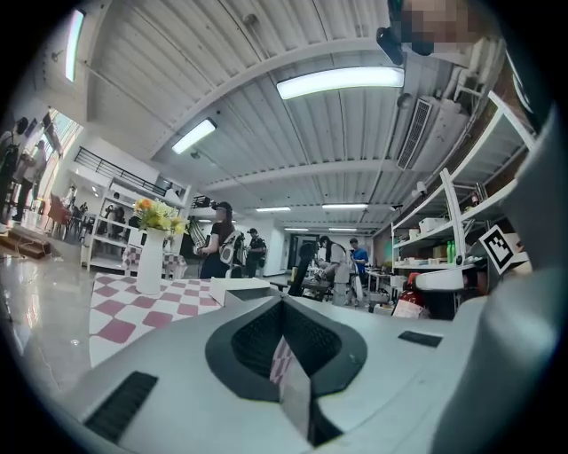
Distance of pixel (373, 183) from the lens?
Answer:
2.87 m
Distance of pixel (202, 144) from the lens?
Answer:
2.27 m
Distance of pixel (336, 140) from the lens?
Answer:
1.97 m
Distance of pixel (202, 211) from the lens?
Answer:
5.28 m
